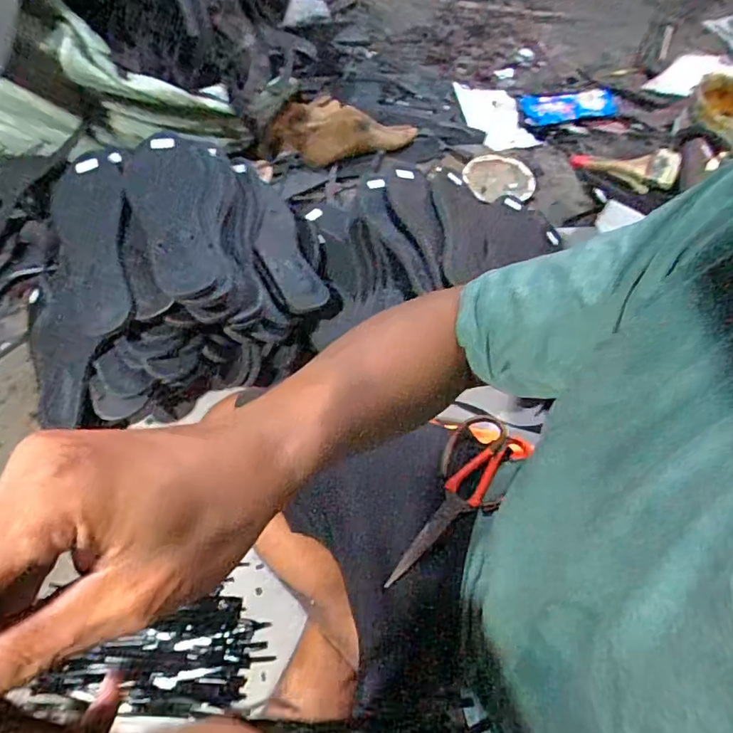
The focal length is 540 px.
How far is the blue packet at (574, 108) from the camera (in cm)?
121.5
